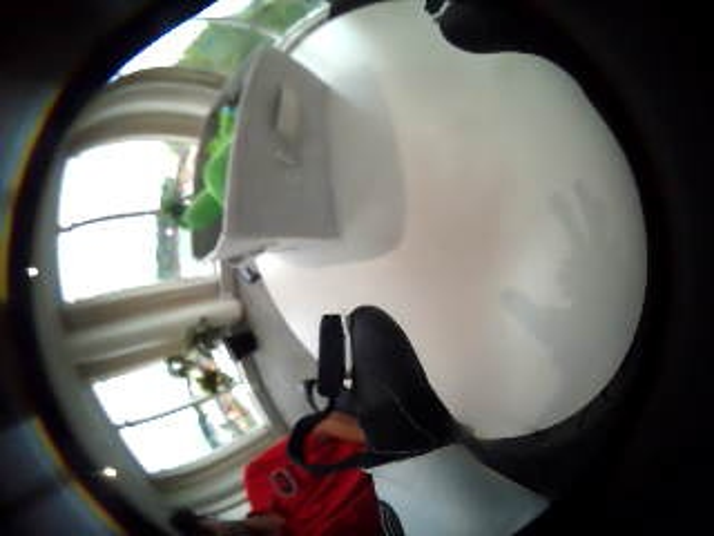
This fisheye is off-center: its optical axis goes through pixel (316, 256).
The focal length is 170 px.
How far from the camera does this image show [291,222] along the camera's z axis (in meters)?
0.18

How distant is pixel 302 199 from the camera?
0.638ft

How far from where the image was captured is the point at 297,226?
188 mm
